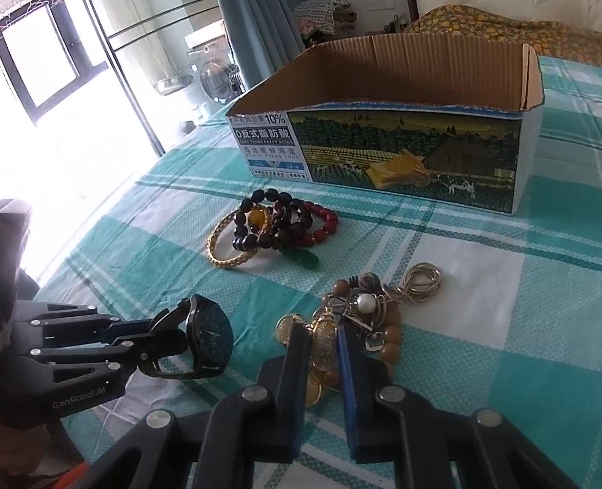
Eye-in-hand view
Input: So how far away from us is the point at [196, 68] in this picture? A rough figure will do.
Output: 239 centimetres.
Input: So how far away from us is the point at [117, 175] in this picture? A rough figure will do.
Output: 274 centimetres.
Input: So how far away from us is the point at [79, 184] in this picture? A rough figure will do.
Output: 245 centimetres.
